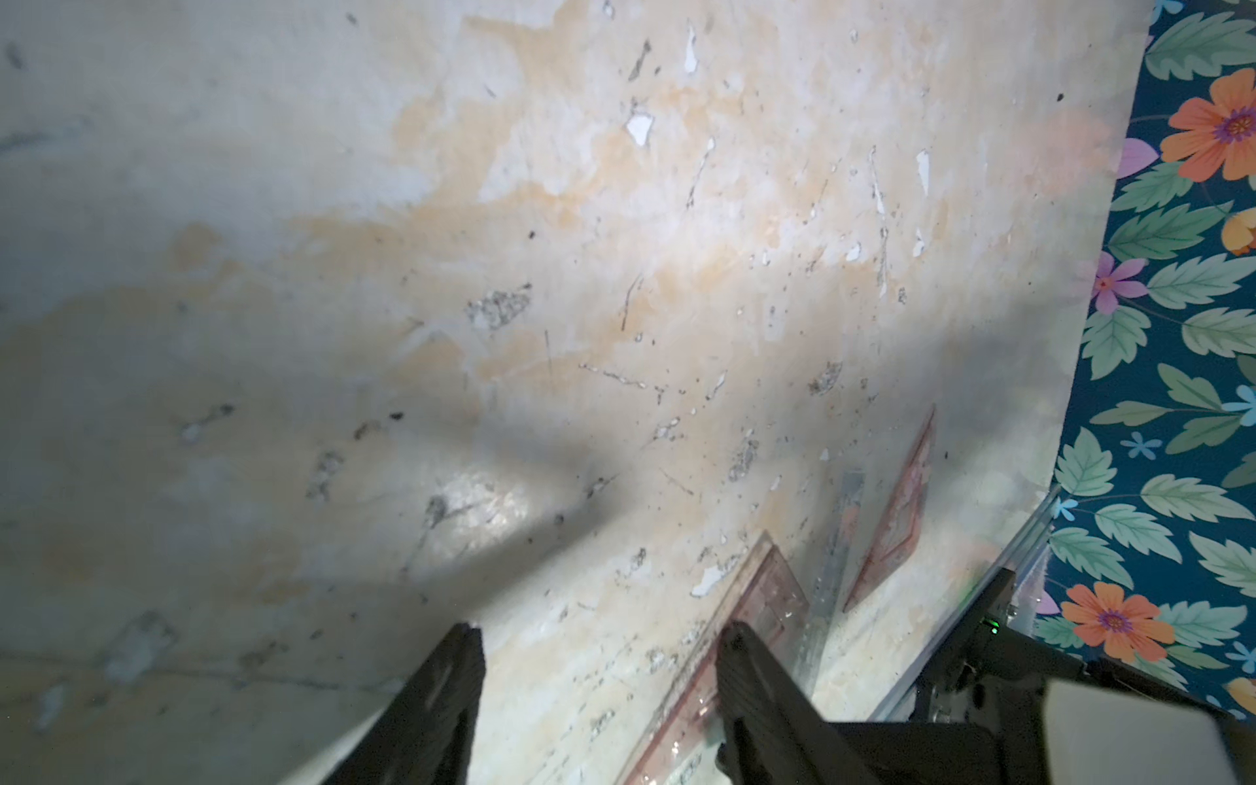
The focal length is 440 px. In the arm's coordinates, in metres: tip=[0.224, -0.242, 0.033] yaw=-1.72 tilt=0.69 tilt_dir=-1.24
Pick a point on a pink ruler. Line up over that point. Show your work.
Pink ruler: at (767, 597)
Spot straight below the gripper: (553, 589)
Gap right in the picture ≈ 0.098 m
Gap up in the picture ≈ -0.041 m
Picture right, in the arm's axes = (cos(yaw), sin(yaw)) = (cos(-1.72), sin(-1.72)) = (-0.149, -0.989)
Picture up, in the arm's axes = (-sin(yaw), cos(yaw)) = (0.989, -0.149)
Move = gap right × picture right + gap up × picture up = 0.098 × (-0.149, -0.989) + (-0.041) × (0.989, -0.149) = (-0.055, -0.091) m
Target = tip + move = (0.224, -0.242) + (-0.055, -0.091) = (0.169, -0.333) m
Distance to move = √((-0.055)² + (-0.091)²) = 0.106 m
Lined up to begin with (within 0.02 m)? 0.106 ≥ 0.02, so no
